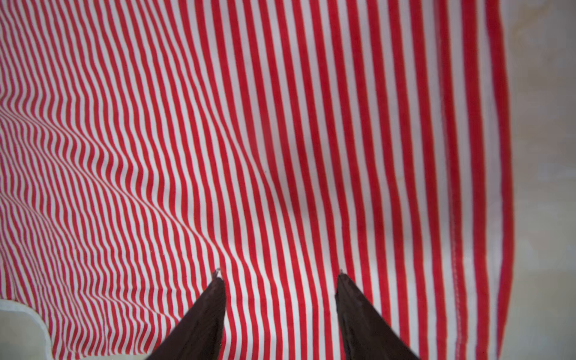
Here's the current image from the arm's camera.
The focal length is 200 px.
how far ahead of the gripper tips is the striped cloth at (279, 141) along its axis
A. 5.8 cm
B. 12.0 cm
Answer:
A
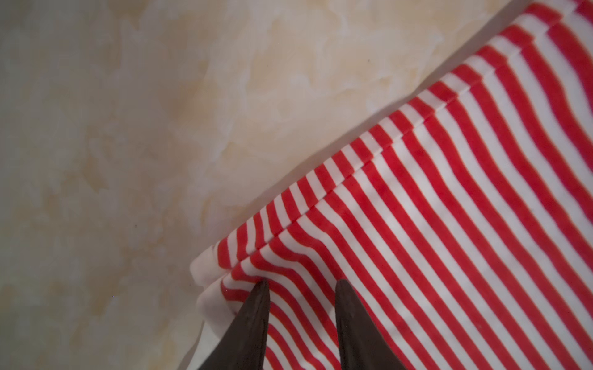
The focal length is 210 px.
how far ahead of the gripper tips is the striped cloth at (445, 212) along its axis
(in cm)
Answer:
1.2 cm
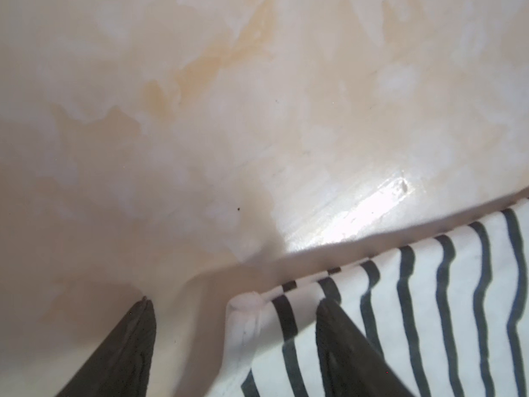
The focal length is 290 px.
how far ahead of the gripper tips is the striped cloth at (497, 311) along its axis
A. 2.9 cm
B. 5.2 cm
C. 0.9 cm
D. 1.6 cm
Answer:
A
